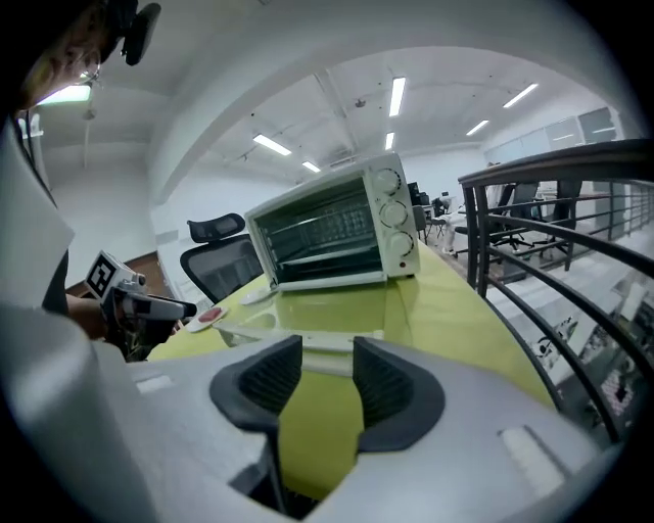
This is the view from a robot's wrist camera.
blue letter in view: NO.
the point at 257,127 camera distance (centimetres): 240.5
